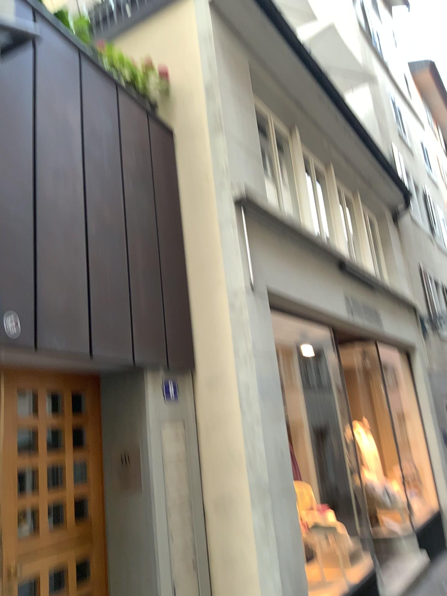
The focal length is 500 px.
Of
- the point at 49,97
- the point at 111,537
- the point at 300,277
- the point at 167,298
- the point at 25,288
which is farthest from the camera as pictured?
the point at 300,277

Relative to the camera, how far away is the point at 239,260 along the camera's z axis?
4203 millimetres

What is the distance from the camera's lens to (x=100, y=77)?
3791mm

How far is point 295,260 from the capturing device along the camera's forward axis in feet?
16.1

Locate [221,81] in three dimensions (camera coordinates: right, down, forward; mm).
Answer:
(-31, -2078, 4828)

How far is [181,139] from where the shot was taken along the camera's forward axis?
4684 mm

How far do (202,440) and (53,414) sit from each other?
49.6 inches

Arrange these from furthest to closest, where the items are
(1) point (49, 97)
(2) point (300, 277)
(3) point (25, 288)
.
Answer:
(2) point (300, 277)
(1) point (49, 97)
(3) point (25, 288)

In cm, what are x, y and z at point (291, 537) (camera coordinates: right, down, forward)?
(48, 174, 359)

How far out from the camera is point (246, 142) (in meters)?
4.81

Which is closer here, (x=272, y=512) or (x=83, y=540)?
(x=83, y=540)

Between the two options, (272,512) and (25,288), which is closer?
(25,288)

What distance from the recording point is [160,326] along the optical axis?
3.79 m

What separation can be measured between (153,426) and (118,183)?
69.6 inches

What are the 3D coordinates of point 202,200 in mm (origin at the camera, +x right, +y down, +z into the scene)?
(-194, -852, 4422)

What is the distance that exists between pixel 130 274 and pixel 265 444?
1631 millimetres

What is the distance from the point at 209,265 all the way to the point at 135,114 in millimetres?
1391

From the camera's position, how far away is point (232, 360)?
3.96 m

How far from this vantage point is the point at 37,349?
2676 mm

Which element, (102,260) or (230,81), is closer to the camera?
(102,260)

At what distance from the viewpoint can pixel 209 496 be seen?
3859mm

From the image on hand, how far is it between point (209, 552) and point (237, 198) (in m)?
2.86

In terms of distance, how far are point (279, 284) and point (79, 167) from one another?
2.10m
